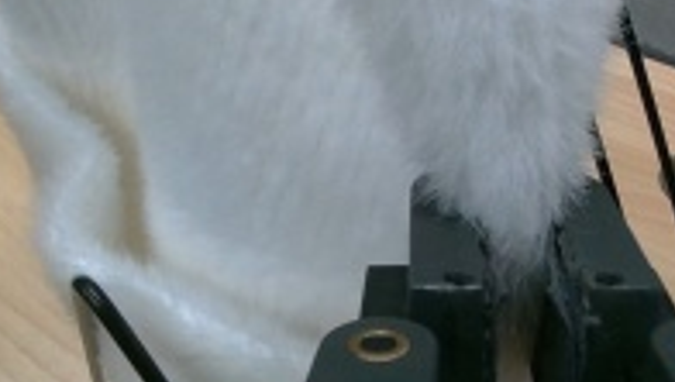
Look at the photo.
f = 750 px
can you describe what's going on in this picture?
a dark gripper is at the lower right, with a piece of fluffy white fabric running down between its jaws. the rest of the fabric spreads across the view over a light wood-look surface. a few thin black rods or cables show near the edges.
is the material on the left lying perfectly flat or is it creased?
creased
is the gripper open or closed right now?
mostly closed
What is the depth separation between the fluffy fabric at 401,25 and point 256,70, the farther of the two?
33mm
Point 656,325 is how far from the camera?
74mm
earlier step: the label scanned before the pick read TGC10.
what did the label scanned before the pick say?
TGC10
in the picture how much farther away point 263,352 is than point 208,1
26mm
